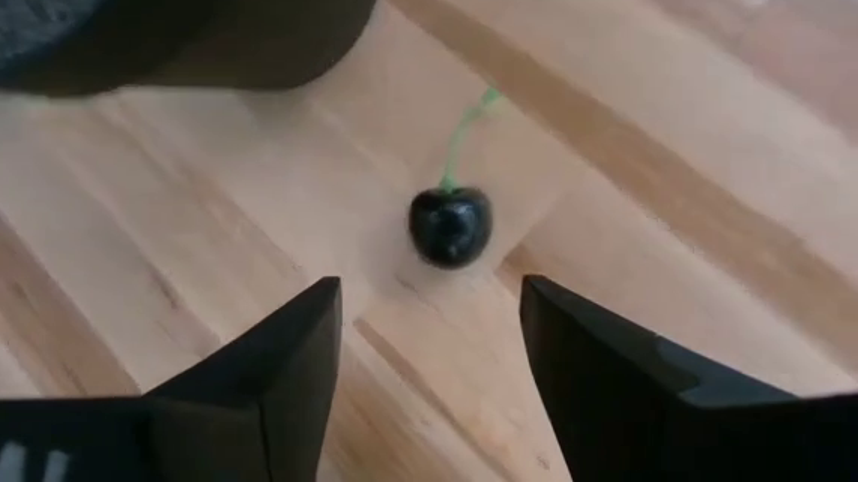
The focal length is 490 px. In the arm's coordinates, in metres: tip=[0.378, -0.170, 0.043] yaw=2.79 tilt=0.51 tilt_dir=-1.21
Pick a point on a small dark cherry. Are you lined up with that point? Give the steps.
Small dark cherry: pixel (450, 224)
Going straight down, the gripper lands at: (477, 274)
Gap right in the image ~ -0.004 m
Gap up in the image ~ 0.016 m
Image right, in the arm's axes = (cos(yaw), sin(yaw)) = (cos(2.79), sin(2.79)) = (-0.939, 0.344)
Image up, in the arm's axes = (-sin(yaw), cos(yaw)) = (-0.344, -0.939)
Move = gap right * image right + gap up * image up = -0.004 * (-0.939, 0.344) + 0.016 * (-0.344, -0.939) = (-0.002, -0.016) m
Target = tip + move = (0.378, -0.170) + (-0.002, -0.016) = (0.376, -0.186) m
Length of the move = sqrt((-0.002)**2 + (-0.016)**2) = 0.016 m
Lined up (within 0.02 m)? 0.016 < 0.02, so yes
